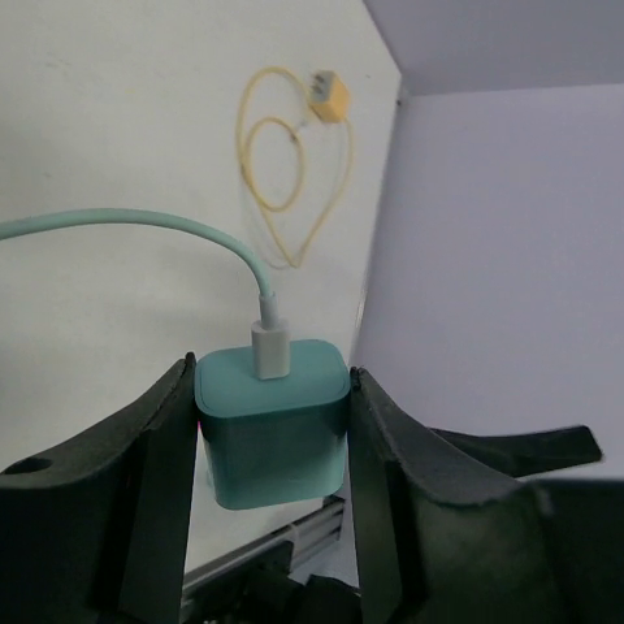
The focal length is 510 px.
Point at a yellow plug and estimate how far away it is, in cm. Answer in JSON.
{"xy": [329, 91], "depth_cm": 56.5}
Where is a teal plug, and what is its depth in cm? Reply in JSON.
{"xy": [273, 434], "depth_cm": 13.8}
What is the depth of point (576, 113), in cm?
76.1
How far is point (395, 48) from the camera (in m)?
0.75
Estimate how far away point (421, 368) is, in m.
0.83
